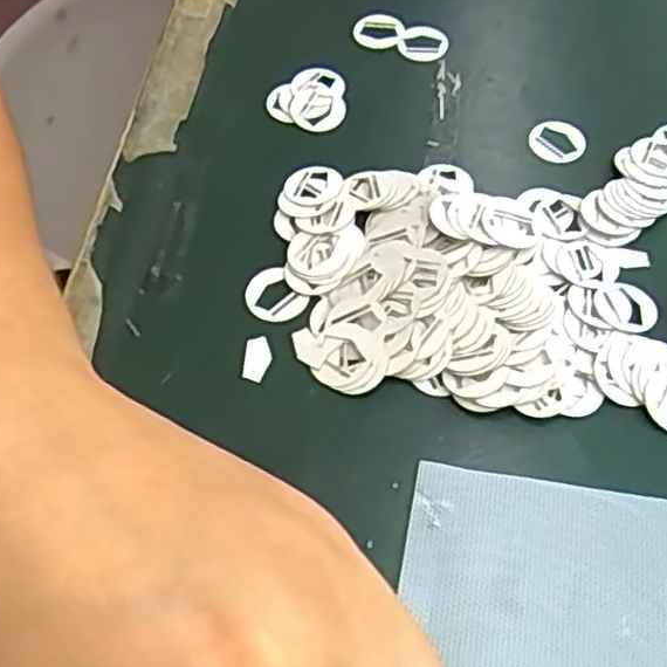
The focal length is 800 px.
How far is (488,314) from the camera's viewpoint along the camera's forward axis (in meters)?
0.217

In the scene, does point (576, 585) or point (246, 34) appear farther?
point (246, 34)

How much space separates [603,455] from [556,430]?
13mm

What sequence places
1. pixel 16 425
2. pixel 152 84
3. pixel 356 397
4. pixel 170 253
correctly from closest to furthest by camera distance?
pixel 16 425 < pixel 356 397 < pixel 170 253 < pixel 152 84

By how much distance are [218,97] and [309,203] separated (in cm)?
5.7

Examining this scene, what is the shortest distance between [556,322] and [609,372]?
2.0cm

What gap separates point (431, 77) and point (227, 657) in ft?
0.712

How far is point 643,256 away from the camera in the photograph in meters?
0.230

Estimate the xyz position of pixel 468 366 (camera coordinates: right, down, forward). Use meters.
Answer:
(0.036, 0.009, 0.210)

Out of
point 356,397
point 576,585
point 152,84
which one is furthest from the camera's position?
point 152,84

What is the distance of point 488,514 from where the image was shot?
0.194m

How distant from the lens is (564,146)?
0.258 metres

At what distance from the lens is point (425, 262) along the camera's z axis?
8.79 inches

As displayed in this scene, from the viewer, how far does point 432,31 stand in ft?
0.926

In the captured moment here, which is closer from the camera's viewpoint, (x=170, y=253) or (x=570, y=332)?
(x=570, y=332)

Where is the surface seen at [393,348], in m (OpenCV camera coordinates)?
(0.016, 0.004, 0.213)

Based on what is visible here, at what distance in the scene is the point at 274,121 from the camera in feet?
0.879

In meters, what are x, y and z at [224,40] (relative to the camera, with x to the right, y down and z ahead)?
(-0.039, -0.106, 0.288)

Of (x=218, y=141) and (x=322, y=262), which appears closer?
(x=322, y=262)

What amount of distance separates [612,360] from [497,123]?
97mm

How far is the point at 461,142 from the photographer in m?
0.258

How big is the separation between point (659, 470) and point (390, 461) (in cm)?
6.8

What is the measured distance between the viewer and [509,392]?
0.673 ft
